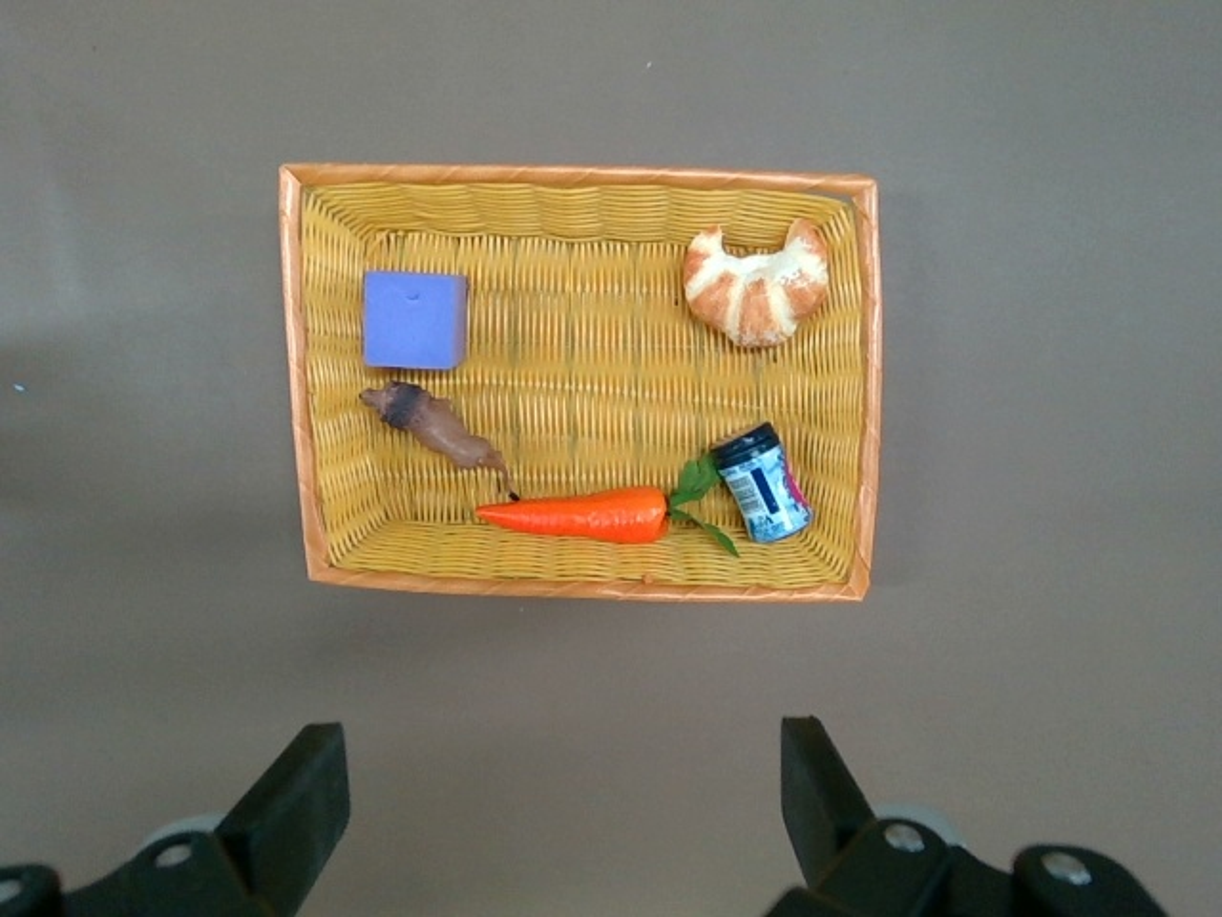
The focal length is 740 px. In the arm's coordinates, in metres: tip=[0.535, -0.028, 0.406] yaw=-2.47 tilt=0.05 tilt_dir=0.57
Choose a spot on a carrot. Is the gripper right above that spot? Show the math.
Carrot: pixel (625, 514)
Spot straight below the gripper: (621, 481)
Gap right in the picture ~ 0.004 m
Gap up in the picture ~ -0.021 m
Picture right, in the arm's axes = (cos(yaw), sin(yaw)) = (cos(-2.47), sin(-2.47)) = (-0.783, -0.622)
Picture up, in the arm's axes = (-sin(yaw), cos(yaw)) = (0.622, -0.783)
Move = gap right * picture right + gap up * picture up = 0.004 * (-0.783, -0.622) + (-0.021) * (0.622, -0.783) = (-0.016, 0.014) m
Goal = tip + move = (0.535, -0.028) + (-0.016, 0.014) = (0.519, -0.014) m
Length of the move = sqrt((-0.016)**2 + 0.014**2) = 0.021 m
Lined up (within 0.02 m)? 0.021 >= 0.02, so no
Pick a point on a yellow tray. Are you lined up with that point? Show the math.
Yellow tray: pixel (592, 377)
Spot straight below the gripper: (621, 481)
Gap right in the picture ~ -0.020 m
Gap up in the picture ~ 0.079 m
Picture right, in the arm's axes = (cos(yaw), sin(yaw)) = (cos(-2.47), sin(-2.47)) = (-0.783, -0.622)
Picture up, in the arm's axes = (-sin(yaw), cos(yaw)) = (0.622, -0.783)
Move = gap right * picture right + gap up * picture up = -0.020 * (-0.783, -0.622) + 0.079 * (0.622, -0.783) = (0.065, -0.049) m
Goal = tip + move = (0.535, -0.028) + (0.065, -0.049) = (0.600, -0.077) m
Length of the move = sqrt(0.065**2 + (-0.049)**2) = 0.081 m
Lined up (within 0.02 m)? 0.081 >= 0.02, so no
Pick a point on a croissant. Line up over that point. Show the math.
Croissant: pixel (757, 297)
Spot straight below the gripper: (621, 481)
Gap right in the picture ~ 0.094 m
Gap up in the picture ~ 0.131 m
Picture right, in the arm's axes = (cos(yaw), sin(yaw)) = (cos(-2.47), sin(-2.47)) = (-0.783, -0.622)
Picture up, in the arm's axes = (-sin(yaw), cos(yaw)) = (0.622, -0.783)
Move = gap right * picture right + gap up * picture up = 0.094 * (-0.783, -0.622) + 0.131 * (0.622, -0.783) = (0.008, -0.161) m
Goal = tip + move = (0.535, -0.028) + (0.008, -0.161) = (0.543, -0.189) m
Length of the move = sqrt(0.008**2 + (-0.161)**2) = 0.161 m
Already lined up (within 0.02 m)? 0.161 >= 0.02, so no
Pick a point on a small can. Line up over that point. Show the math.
Small can: pixel (749, 459)
Spot straight below the gripper: (621, 481)
Gap right in the picture ~ 0.091 m
Gap up in the picture ~ 0.021 m
Picture right, in the arm's axes = (cos(yaw), sin(yaw)) = (cos(-2.47), sin(-2.47)) = (-0.783, -0.622)
Picture up, in the arm's axes = (-sin(yaw), cos(yaw)) = (0.622, -0.783)
Move = gap right * picture right + gap up * picture up = 0.091 * (-0.783, -0.622) + 0.021 * (0.622, -0.783) = (-0.058, -0.073) m
Goal = tip + move = (0.535, -0.028) + (-0.058, -0.073) = (0.477, -0.101) m
Length of the move = sqrt((-0.058)**2 + (-0.073)**2) = 0.093 m
Already lined up (within 0.02 m)? 0.093 >= 0.02, so no
